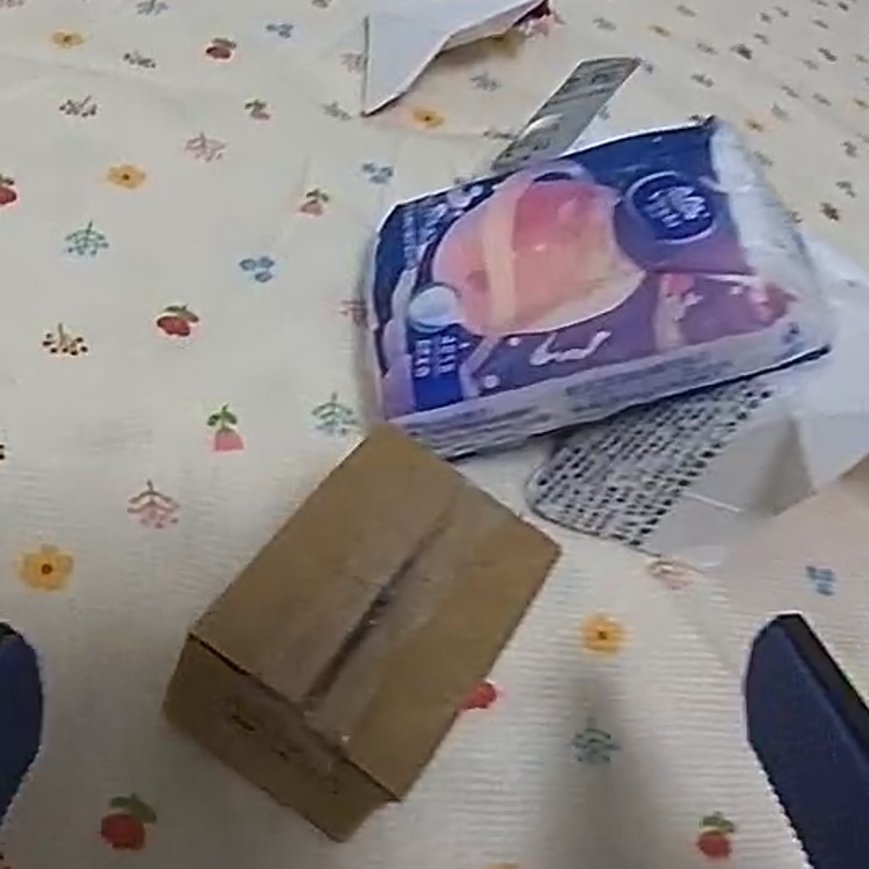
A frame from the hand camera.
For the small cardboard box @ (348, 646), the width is 3.1 centimeters.
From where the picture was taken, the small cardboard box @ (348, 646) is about 11.5 centimeters away.
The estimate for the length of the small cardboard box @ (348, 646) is 4.9 centimeters.
